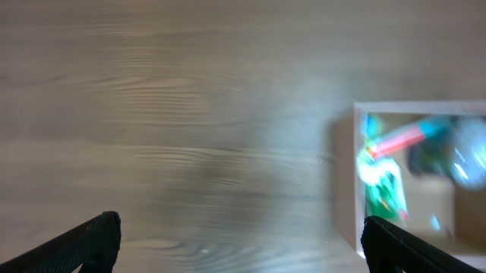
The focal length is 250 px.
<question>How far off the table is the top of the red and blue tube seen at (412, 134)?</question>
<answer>7.3 cm</answer>
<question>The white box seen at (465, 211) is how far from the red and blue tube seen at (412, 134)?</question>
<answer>15.0 cm</answer>
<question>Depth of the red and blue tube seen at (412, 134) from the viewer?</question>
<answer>35.2 cm</answer>
